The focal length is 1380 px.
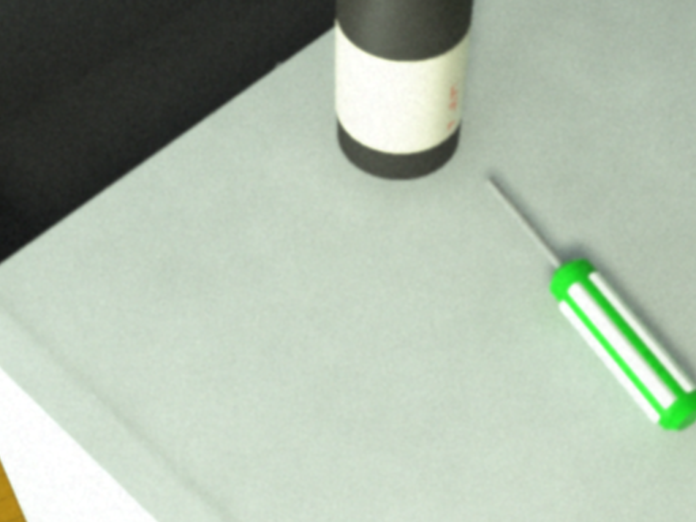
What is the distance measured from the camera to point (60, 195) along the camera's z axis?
62.4 centimetres

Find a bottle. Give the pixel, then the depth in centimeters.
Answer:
(402, 35), 42.2 centimeters

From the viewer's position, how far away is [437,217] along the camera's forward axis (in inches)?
18.44

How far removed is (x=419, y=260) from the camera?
1.503 feet

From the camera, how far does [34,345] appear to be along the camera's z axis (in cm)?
43.8

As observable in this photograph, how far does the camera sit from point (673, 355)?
42.3 cm

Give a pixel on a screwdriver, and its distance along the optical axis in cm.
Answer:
(617, 332), 42.2 cm

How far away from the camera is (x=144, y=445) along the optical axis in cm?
41.7

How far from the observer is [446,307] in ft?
1.466
